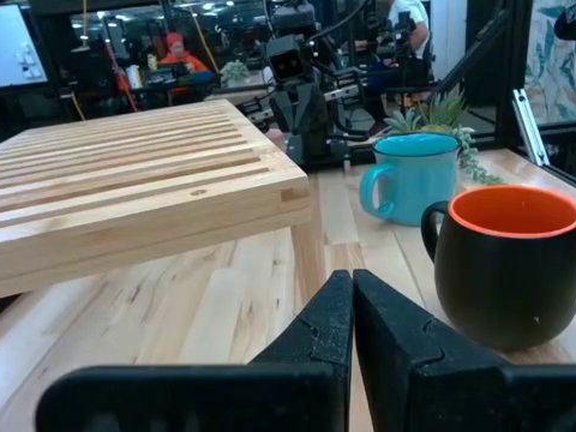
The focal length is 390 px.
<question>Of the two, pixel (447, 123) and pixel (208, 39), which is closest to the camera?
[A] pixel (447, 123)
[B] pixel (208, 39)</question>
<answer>A</answer>
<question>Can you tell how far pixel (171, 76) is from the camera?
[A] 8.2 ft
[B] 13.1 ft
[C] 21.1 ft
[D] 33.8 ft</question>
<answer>B</answer>
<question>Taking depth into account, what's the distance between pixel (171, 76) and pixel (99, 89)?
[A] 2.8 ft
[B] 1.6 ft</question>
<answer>A</answer>
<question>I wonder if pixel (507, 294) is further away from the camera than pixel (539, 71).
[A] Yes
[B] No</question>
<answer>B</answer>
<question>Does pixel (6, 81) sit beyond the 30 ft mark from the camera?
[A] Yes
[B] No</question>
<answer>B</answer>
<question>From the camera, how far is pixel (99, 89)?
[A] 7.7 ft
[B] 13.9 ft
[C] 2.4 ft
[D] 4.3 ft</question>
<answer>B</answer>
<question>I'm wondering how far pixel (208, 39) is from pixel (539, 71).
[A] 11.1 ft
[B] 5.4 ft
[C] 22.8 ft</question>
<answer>A</answer>
